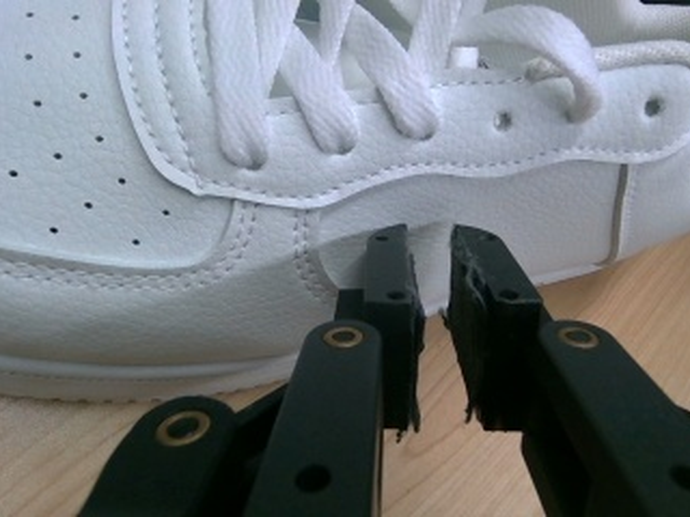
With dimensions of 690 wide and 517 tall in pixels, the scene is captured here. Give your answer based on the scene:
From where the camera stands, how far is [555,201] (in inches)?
5.04

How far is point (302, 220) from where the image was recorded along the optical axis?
4.29 inches

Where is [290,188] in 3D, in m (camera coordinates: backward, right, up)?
(-0.104, -0.012, 0.015)

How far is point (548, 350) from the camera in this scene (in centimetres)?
6.7

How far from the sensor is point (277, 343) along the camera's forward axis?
0.413ft

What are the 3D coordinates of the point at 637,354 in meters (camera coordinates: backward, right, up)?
(-0.200, 0.132, -0.043)

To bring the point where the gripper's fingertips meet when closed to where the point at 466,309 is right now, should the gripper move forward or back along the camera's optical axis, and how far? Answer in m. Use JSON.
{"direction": "back", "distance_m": 0.021}

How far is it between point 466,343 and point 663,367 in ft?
0.563

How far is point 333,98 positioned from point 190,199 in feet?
0.123

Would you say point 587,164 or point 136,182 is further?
point 587,164

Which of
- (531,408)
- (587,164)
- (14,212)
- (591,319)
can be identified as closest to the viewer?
(531,408)

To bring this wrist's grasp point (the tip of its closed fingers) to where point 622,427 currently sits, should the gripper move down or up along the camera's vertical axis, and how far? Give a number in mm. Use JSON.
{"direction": "down", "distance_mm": 18}

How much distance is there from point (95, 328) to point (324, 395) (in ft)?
0.218

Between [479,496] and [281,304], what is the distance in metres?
0.096

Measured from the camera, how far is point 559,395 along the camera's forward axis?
62 mm

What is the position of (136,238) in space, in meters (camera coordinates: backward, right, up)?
(-0.103, -0.044, 0.004)

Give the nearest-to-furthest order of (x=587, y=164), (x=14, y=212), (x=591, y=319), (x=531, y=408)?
1. (x=531, y=408)
2. (x=14, y=212)
3. (x=587, y=164)
4. (x=591, y=319)

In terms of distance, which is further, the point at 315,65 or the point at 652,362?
the point at 652,362

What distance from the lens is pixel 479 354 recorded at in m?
0.081

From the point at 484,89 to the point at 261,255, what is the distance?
6.4 cm

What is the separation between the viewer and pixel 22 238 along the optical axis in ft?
0.323

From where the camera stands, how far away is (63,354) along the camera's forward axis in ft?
0.350

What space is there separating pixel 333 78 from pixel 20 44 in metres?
0.063

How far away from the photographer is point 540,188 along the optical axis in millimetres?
123

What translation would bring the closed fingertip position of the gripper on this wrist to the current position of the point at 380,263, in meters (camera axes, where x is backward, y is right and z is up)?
(0.018, -0.012, 0.001)

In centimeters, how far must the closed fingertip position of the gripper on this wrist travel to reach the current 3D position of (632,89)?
7.3
